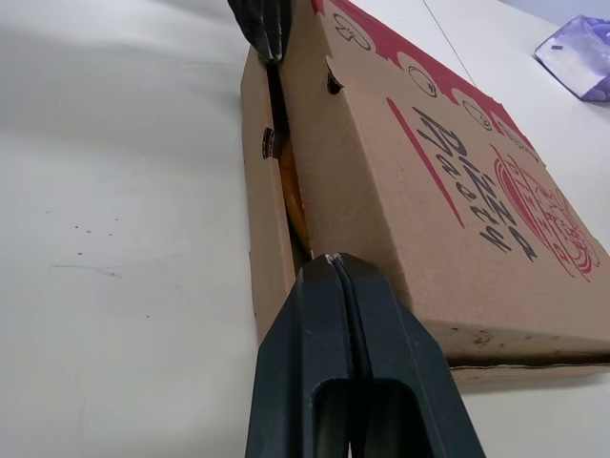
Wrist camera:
(1) From where this photo was taken, how far away is point <396, 43>? Measure in centimetres. Return JSON.
Solution: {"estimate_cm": 19.6}
(2) How far is point <510, 228> from where the picture was taken? Measure in centimetres. Return JSON.
Solution: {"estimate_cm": 14.8}
(3) Need the closer of point <571, 267> and point <497, 236> to the camera. Return JSON.
Solution: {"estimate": "point <497, 236>"}
(4) Between point <350, 187> and point <396, 43>, how far is it? Measure in centimetres. Return JSON.
Solution: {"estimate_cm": 12.6}
